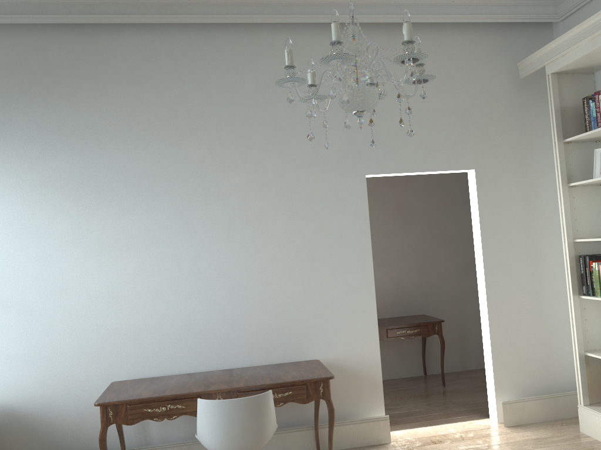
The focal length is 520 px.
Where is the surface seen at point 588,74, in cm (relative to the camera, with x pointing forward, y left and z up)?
(392, -217, 113)

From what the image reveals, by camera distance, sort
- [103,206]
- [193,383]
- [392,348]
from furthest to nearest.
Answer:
1. [392,348]
2. [103,206]
3. [193,383]

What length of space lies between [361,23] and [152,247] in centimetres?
235

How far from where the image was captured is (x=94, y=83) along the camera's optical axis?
373 centimetres

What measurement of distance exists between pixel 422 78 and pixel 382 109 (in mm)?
2062

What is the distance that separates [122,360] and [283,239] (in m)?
1.42

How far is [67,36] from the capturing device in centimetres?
372

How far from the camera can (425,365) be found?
5.68 meters

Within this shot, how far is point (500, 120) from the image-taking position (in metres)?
4.22

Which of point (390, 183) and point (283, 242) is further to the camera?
point (390, 183)

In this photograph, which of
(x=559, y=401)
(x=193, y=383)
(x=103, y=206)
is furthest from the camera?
(x=559, y=401)

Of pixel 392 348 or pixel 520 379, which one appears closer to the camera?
pixel 520 379

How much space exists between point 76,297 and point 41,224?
1.85 ft

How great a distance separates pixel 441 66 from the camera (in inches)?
164

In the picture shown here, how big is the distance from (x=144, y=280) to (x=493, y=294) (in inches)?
105

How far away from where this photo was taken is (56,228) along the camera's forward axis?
363 cm

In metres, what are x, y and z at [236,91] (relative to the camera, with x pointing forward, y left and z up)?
(3.89, 0.48, 1.00)

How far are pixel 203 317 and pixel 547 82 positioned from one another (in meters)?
3.08

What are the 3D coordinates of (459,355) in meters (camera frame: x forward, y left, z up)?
(5.75, -1.75, -1.44)

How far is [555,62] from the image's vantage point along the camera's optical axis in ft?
12.4

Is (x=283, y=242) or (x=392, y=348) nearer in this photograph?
(x=283, y=242)

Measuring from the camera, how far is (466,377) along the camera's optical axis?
5450 millimetres

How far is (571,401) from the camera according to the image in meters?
4.07
